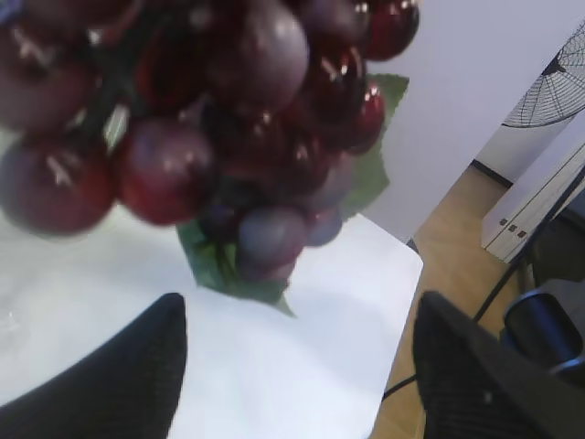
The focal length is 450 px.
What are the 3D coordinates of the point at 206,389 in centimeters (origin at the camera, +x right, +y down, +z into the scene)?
(-8.0, 16.9, 41.6)

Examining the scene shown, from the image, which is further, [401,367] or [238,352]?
[401,367]

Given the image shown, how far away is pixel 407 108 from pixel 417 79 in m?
0.074

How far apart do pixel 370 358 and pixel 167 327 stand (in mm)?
480

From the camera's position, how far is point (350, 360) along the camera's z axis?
522 millimetres

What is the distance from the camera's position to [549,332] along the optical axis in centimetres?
41.5

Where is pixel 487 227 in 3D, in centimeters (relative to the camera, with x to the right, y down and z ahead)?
(107.0, 12.4, 248.8)

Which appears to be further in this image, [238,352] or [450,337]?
[238,352]

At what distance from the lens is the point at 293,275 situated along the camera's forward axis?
593mm

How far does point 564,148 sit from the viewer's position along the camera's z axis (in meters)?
2.118

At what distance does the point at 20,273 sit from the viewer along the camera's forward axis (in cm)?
42.3

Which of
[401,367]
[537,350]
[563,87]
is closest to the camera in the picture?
[537,350]

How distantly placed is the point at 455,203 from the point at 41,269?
2.555m

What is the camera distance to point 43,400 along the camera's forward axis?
0.234 ft

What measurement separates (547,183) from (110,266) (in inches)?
84.67

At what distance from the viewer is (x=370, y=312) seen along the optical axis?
0.605 m

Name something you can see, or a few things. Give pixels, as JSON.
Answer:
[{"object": "grapes", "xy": [211, 120]}]

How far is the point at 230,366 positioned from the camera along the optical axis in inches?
17.57
